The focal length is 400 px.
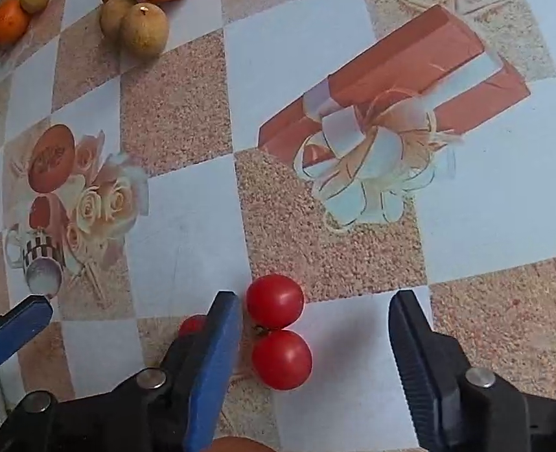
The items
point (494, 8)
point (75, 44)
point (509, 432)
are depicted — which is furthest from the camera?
point (75, 44)

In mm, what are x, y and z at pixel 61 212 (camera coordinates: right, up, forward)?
(-124, 6, 204)

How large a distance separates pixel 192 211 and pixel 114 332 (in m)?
0.077

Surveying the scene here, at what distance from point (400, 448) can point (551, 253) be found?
3.51 inches

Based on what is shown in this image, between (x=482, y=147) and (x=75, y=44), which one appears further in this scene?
(x=75, y=44)

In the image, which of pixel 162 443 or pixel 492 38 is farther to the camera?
pixel 492 38

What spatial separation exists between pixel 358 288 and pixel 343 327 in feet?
0.050

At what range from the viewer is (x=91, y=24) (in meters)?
0.209

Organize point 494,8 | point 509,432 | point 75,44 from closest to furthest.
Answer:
point 509,432, point 494,8, point 75,44

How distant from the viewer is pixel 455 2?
0.127 meters

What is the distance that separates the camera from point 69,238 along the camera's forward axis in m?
0.200

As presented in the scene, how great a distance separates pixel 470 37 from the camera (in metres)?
0.124

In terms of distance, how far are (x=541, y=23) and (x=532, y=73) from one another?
0.078 feet

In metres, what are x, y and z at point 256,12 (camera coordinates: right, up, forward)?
(-0.011, 0.095, 0.161)

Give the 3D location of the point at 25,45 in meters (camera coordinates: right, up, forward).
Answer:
(-0.203, 0.136, 0.245)

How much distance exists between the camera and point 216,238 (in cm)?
16.2

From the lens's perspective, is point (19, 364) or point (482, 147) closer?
point (482, 147)

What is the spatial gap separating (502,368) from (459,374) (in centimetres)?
5.6

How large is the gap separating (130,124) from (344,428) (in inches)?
6.60

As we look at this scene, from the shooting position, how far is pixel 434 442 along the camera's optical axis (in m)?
0.067

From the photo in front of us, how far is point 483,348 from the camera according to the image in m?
0.120

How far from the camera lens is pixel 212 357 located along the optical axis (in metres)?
0.092

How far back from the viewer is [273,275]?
5.47 inches
